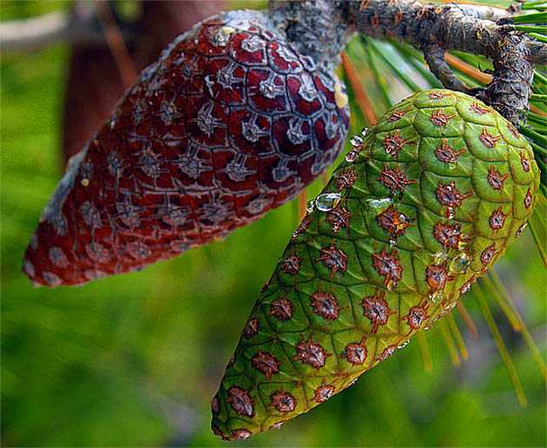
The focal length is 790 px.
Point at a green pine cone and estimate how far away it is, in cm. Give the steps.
Location: (380, 256)
Edges: (221, 436), (503, 118)
Size in pixels = √((503 − 221)² + (436 − 118)²) = 425 px
Physical size ≈ 7.9 cm
Depth = focal length × physical size ÷ size in pixels = 790 × 7.9 ÷ 425 = 14.7 cm
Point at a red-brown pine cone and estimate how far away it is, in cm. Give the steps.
Location: (193, 152)
Edges: (29, 274), (315, 63)
Size in pixels = √((315 − 29)² + (274 − 63)²) = 355 px
Physical size ≈ 8.0 cm
Depth = focal length × physical size ÷ size in pixels = 790 × 8.0 ÷ 355 = 17.8 cm
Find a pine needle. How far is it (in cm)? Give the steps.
Location: (500, 345)
Edges: (474, 283), (525, 405)
Size in pixels = √((525 − 474)² + (405 − 283)²) = 132 px
Physical size ≈ 3.5 cm
Depth = focal length × physical size ÷ size in pixels = 790 × 3.5 ÷ 132 = 20.9 cm
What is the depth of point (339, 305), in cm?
14.6
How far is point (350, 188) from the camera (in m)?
0.152
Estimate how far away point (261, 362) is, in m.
0.147
